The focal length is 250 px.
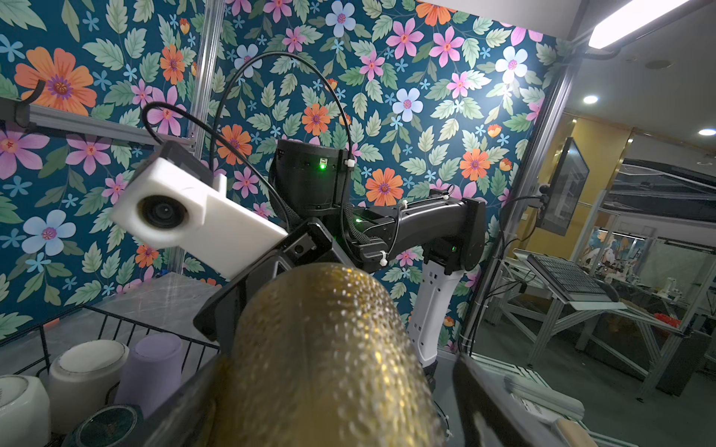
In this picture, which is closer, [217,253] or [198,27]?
[217,253]

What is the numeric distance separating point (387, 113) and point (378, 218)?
576 mm

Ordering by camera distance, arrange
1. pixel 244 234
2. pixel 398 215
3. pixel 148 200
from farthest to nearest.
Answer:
pixel 398 215
pixel 244 234
pixel 148 200

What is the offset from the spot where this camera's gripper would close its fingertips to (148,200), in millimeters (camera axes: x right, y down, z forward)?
(-101, -62, 33)

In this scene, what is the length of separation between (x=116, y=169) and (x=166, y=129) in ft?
0.57

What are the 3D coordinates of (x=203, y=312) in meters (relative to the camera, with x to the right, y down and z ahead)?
(-0.083, 0.048, 0.146)

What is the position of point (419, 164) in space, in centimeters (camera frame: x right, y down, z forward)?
(23.5, -18.1, 79.9)

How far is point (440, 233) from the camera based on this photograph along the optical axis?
387 millimetres

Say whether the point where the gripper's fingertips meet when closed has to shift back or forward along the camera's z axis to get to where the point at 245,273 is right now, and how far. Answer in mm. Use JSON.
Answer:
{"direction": "forward", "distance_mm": 57}

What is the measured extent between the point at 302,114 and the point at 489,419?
83.2cm

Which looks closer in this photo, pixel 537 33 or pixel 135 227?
pixel 135 227

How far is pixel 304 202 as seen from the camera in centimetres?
22.8

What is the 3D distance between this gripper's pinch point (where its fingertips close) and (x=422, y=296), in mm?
414

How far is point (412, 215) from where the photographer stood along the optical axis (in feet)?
1.10

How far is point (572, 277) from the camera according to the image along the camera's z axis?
787 millimetres

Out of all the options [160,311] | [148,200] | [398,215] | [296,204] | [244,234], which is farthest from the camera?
[160,311]

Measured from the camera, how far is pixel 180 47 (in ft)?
2.25

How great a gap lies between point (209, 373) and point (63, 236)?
0.70 meters

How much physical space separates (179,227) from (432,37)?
34.47 inches

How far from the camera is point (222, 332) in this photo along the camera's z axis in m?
0.13

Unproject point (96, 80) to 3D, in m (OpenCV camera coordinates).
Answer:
(-0.508, -0.277, 0.508)

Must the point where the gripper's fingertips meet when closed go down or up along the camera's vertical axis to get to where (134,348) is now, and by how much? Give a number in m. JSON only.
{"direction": "down", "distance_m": 0.110}

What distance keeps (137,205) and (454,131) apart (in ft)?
2.75

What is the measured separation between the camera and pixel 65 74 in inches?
17.95

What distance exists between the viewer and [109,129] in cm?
53.7

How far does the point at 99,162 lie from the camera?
56.3 centimetres

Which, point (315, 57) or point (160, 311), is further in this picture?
point (315, 57)
